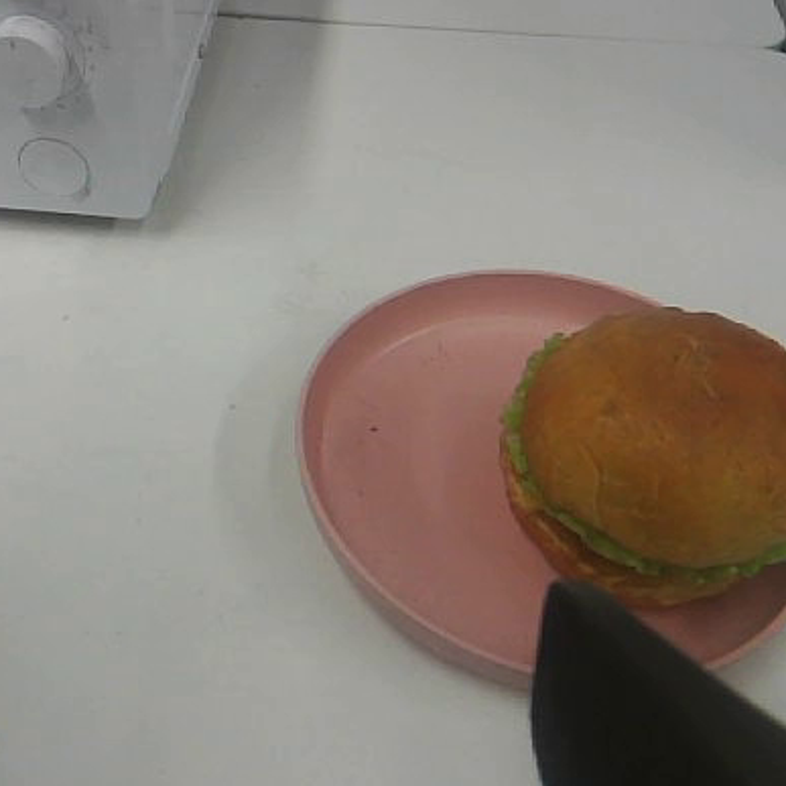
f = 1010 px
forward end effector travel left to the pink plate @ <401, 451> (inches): 11.7
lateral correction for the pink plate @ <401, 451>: right
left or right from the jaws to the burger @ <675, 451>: right
